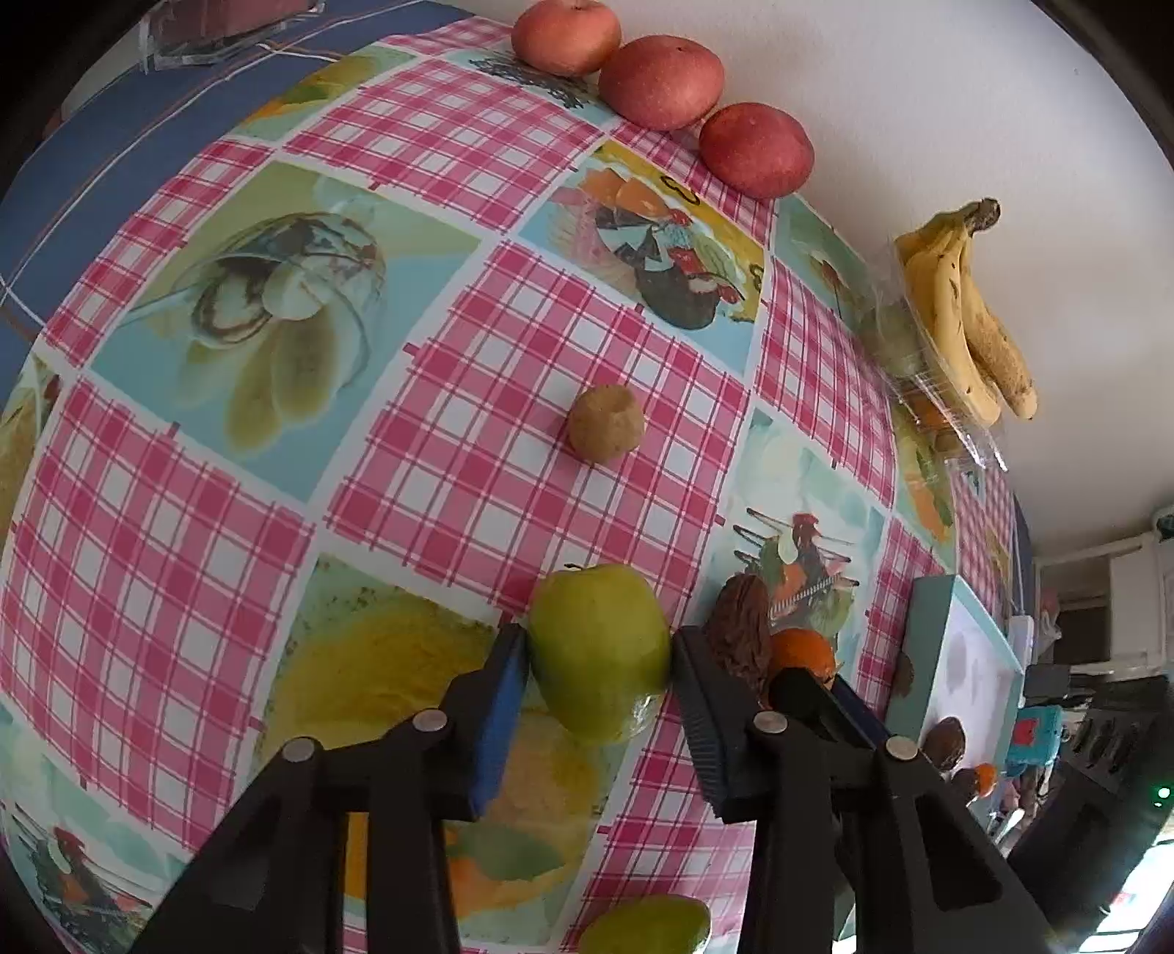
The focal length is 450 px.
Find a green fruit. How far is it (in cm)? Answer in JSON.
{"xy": [596, 624], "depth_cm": 10.5}
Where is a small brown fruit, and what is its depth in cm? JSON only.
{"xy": [605, 422], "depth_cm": 13.3}
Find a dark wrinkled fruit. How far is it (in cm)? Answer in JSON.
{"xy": [735, 627], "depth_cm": 14.0}
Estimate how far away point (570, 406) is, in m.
0.151
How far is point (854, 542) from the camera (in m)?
0.209
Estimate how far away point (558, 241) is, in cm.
15.8
